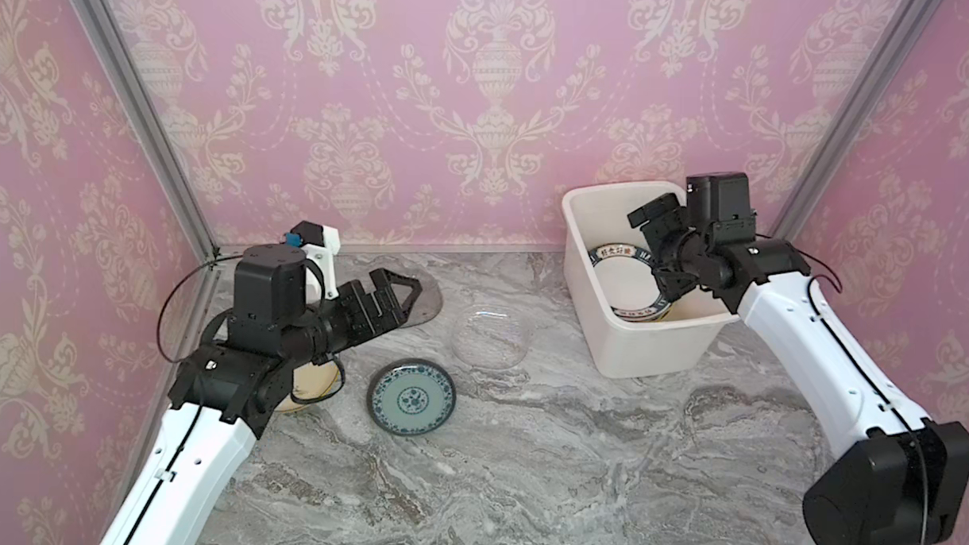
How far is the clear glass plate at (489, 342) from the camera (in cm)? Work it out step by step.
Physical size ≈ 12.9 cm
Edge pixels: (465, 318), (513, 365)
Size in the image = √((513 - 465)² + (365 - 318)²) = 67 px
Focal length ≈ 590 px
Depth = focal length × physical size / size in the image = 590 × 12.9 / 67 = 113.6 cm
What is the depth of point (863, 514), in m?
0.462
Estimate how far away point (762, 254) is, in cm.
60.0
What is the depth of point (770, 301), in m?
0.565
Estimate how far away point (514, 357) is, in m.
1.063
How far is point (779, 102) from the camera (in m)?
1.013
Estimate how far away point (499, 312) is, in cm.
112.6
